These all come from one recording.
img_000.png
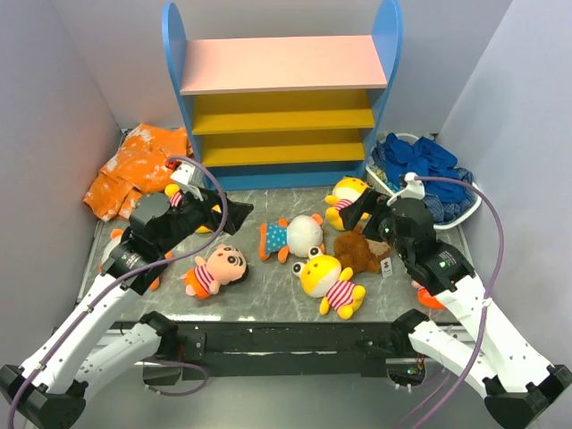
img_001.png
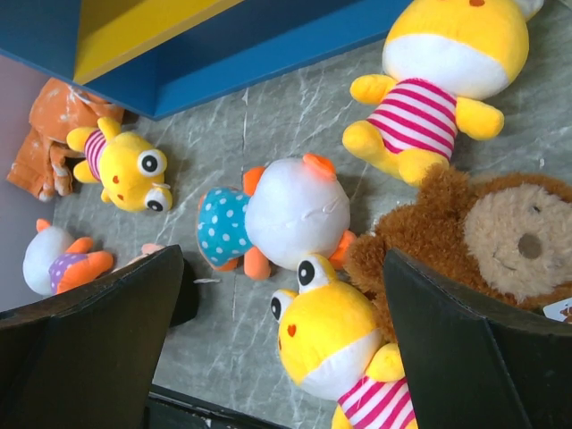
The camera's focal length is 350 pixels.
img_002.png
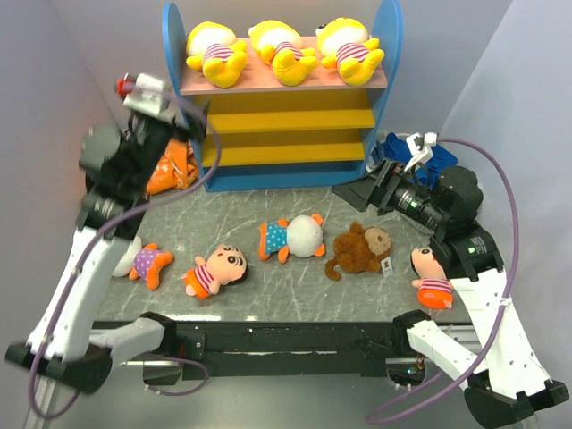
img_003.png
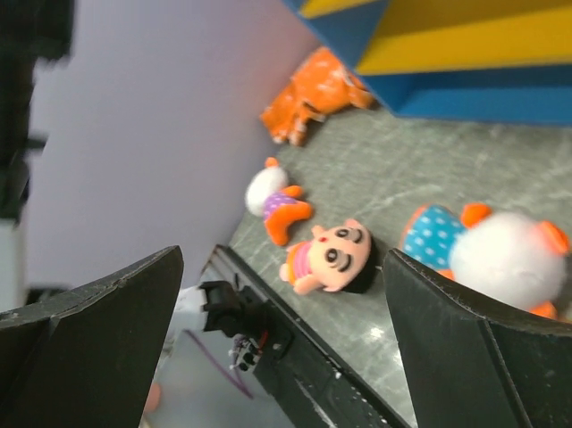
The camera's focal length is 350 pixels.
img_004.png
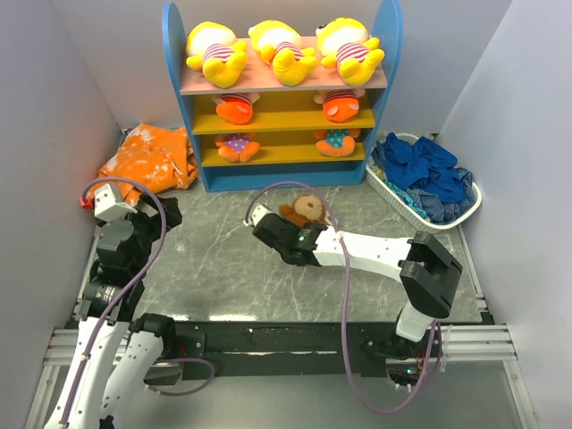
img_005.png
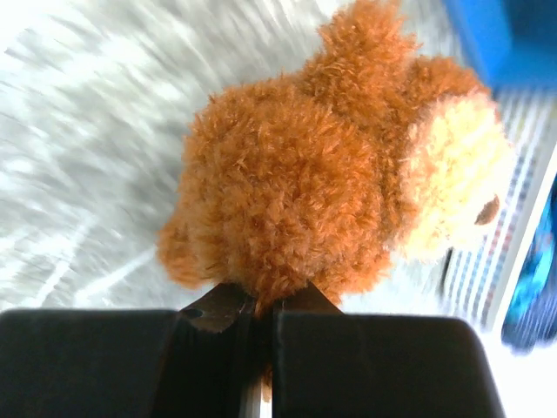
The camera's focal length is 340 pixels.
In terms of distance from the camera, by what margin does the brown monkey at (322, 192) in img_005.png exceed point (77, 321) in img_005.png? The depth gap between point (77, 321) in img_005.png and the farther brown monkey at (322, 192) in img_005.png is 7.3 centimetres.
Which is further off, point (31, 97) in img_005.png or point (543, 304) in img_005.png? Of point (31, 97) in img_005.png and point (543, 304) in img_005.png, the more distant from the viewpoint is point (543, 304) in img_005.png.
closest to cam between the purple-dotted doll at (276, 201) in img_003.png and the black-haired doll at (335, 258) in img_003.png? For the purple-dotted doll at (276, 201) in img_003.png versus the black-haired doll at (335, 258) in img_003.png, closer to the camera is the black-haired doll.
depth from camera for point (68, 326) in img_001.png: Looking through the camera, point (68, 326) in img_001.png is about 7.6 centimetres away.
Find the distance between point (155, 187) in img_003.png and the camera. Point (155, 187) in img_003.png is at a depth of 80.6 centimetres.
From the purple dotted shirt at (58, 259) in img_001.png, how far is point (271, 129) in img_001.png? The distance from the purple dotted shirt at (58, 259) in img_001.png to point (271, 129) in img_001.png is 42.2 centimetres.
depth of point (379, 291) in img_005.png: The camera sees point (379, 291) in img_005.png at a depth of 37.4 centimetres.
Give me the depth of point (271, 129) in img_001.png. The z-distance from the camera to point (271, 129) in img_001.png is 46.6 centimetres.
